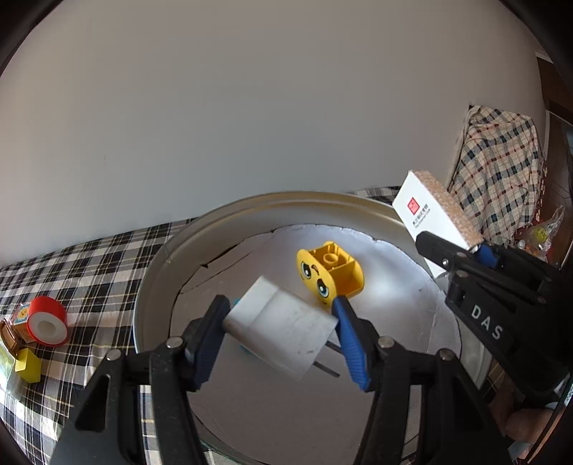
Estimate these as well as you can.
**For my depth test, please say which of the surface at [256, 86] and the surface at [210, 290] is the farther object.**
surface at [256, 86]

**does the surface at [254, 61] sit closer to the lens than the surface at [203, 319] does
Yes or no?**
No

**What depth does the camera see the surface at [163, 248] at, in inches? Roughly is fine.**
6

**Which of the surface at [196, 368] and the surface at [203, 424] is at the front, depth-wise?**
surface at [196, 368]

**If you stretched a string from the surface at [256, 86] straight to the surface at [163, 248], how long would it be, in inches? Roughly is fine.**
10

**So how far is the surface at [203, 424] from the surface at [254, 61], in inches? Roughly is fine.**
16

